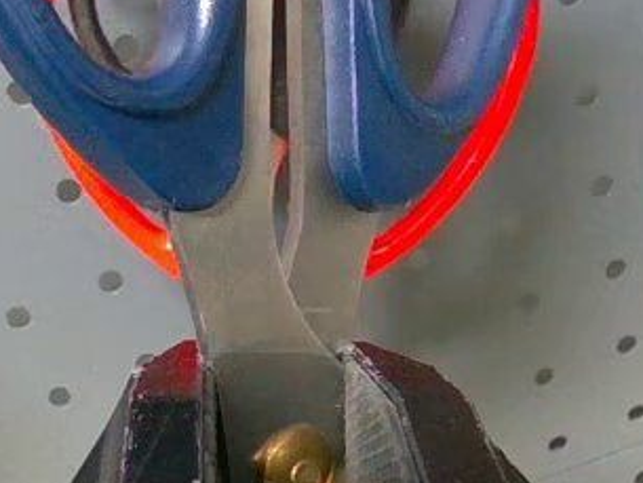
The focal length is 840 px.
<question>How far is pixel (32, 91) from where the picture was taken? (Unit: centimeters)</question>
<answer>8 centimeters</answer>
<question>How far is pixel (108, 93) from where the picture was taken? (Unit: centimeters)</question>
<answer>8 centimeters</answer>
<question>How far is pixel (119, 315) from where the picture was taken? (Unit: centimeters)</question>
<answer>22 centimeters</answer>
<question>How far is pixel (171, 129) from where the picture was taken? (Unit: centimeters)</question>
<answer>8 centimeters</answer>
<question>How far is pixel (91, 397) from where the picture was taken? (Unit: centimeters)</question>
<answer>23 centimeters</answer>
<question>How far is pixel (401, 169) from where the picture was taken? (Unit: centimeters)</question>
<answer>10 centimeters</answer>
